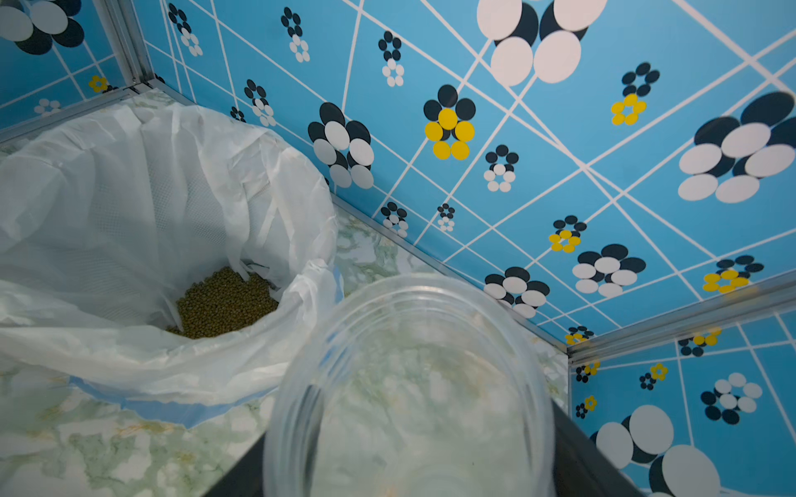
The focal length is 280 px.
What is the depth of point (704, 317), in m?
0.517
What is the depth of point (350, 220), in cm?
63.3
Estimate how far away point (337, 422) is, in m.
0.091
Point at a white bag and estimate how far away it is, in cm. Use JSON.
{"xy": [142, 197], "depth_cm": 29.5}
